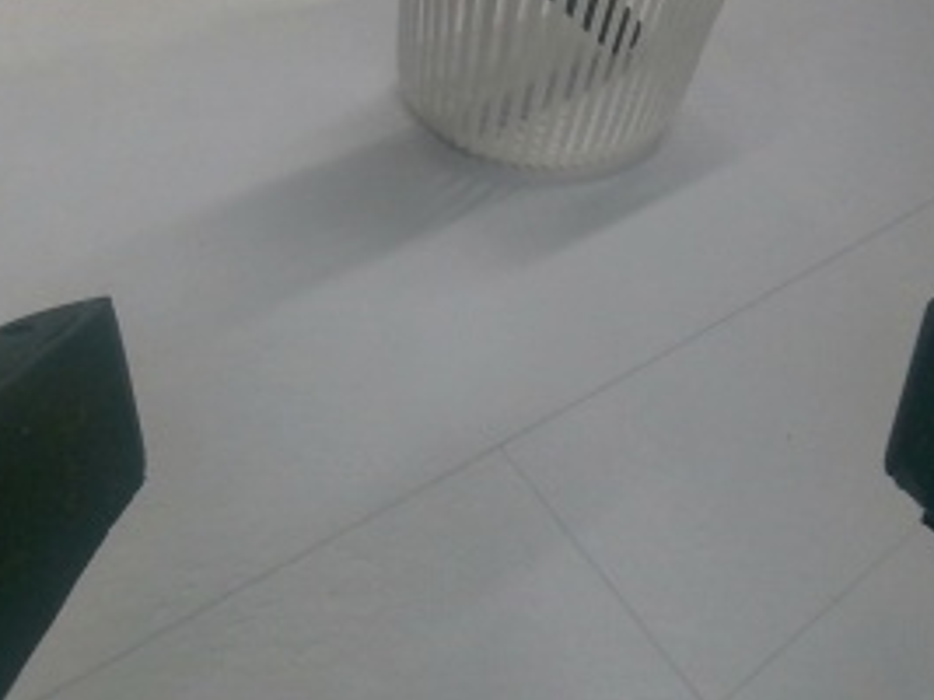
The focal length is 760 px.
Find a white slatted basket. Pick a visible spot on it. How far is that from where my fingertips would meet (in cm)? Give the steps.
Where the fingertips would meet: pixel (498, 362), depth ≈ 10.8 cm
White slatted basket: pixel (543, 57), depth ≈ 25.9 cm
Forward = object depth − fingertip depth = 25.9 − 10.8 = 15.1 cm
Right of the fingertips ≈ 2.2 cm
Down from the fingertips ≈ -11.1 cm
Straight-line distance = √(forward² + right² + down²) = √(15.1² + 2.2² + (-11.1)²) = 18.9 cm
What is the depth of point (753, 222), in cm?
30.9
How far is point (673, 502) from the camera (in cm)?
23.0
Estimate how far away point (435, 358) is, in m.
0.25
